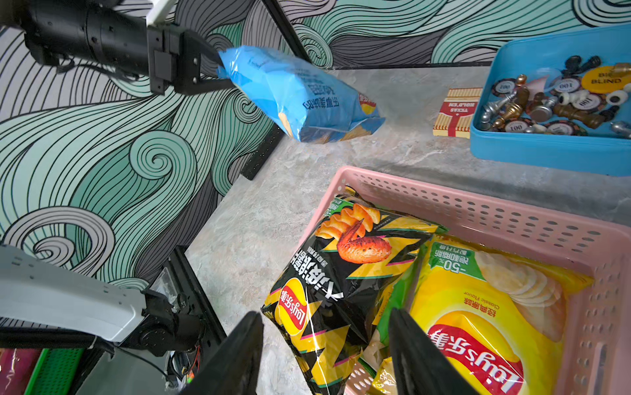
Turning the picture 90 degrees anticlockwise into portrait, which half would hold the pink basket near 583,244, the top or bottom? top
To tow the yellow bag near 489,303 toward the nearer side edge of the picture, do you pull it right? yes
